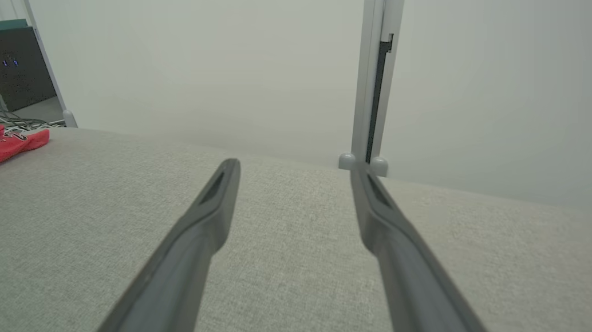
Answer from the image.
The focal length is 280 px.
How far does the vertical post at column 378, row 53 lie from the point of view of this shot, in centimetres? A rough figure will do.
Roughly 53 cm.
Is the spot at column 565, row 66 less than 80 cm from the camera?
yes
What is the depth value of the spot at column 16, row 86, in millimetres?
About 1602 mm from the camera.
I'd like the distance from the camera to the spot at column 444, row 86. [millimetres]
The depth is 508 mm.
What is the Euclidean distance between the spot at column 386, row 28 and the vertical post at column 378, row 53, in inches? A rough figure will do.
They're about 2 in apart.
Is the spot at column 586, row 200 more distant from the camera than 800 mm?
no
